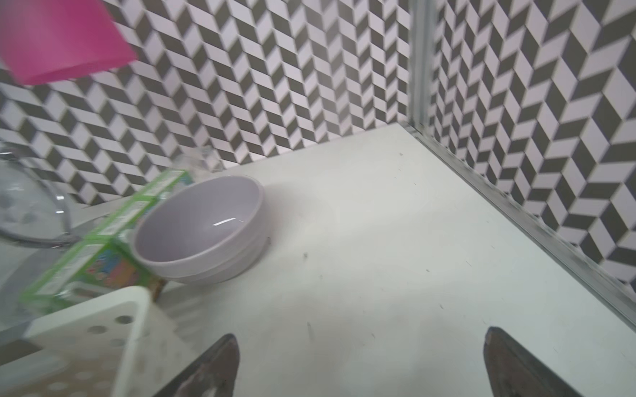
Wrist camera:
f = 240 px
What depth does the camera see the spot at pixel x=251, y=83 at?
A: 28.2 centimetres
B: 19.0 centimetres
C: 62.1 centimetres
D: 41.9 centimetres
D
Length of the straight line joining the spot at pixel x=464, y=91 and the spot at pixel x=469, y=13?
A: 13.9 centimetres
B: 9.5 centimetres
B
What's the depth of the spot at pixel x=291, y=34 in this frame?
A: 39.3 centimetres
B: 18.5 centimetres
A
